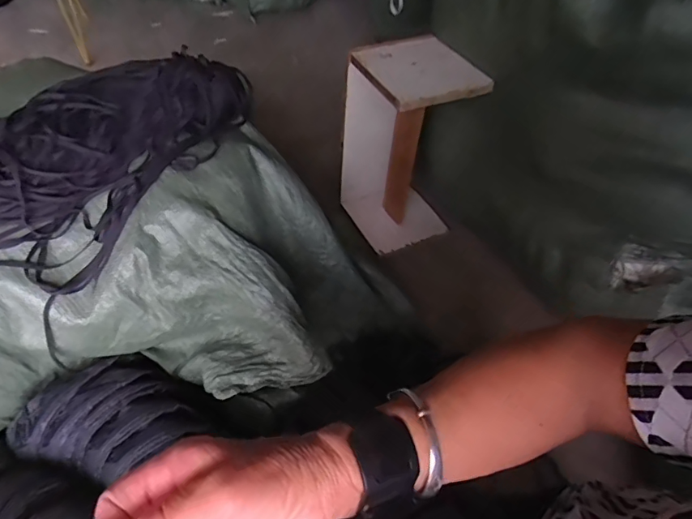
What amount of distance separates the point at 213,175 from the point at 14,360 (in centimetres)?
40.3

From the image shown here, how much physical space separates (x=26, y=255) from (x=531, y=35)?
83.0cm

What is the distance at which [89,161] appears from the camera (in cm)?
66.6

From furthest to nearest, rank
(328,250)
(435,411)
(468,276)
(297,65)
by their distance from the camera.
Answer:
(297,65) → (468,276) → (328,250) → (435,411)

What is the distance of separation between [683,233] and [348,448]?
0.776 m

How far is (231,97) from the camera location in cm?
78.4

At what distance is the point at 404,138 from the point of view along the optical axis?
1.022 m

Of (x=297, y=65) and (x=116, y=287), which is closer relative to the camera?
(x=116, y=287)

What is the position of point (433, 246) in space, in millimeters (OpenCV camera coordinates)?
(238, -36, 1229)

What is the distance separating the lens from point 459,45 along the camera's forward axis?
3.088 ft

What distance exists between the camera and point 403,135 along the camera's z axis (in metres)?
1.016

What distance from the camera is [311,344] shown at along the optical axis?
70.5 cm

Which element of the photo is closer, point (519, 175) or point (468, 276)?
point (519, 175)

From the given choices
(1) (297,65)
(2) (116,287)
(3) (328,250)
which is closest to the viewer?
(2) (116,287)

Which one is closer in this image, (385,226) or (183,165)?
(183,165)

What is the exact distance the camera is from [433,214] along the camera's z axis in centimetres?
126.2

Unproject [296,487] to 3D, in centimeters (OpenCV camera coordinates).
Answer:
(-2.5, 11.6, 23.1)

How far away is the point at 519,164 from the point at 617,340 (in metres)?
0.739

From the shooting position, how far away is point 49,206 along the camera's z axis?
64.7 centimetres

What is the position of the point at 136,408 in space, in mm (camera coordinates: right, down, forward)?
(-309, 220, 671)

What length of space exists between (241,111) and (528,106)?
1.819 ft

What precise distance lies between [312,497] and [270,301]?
18.03 inches

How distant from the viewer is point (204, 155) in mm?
726
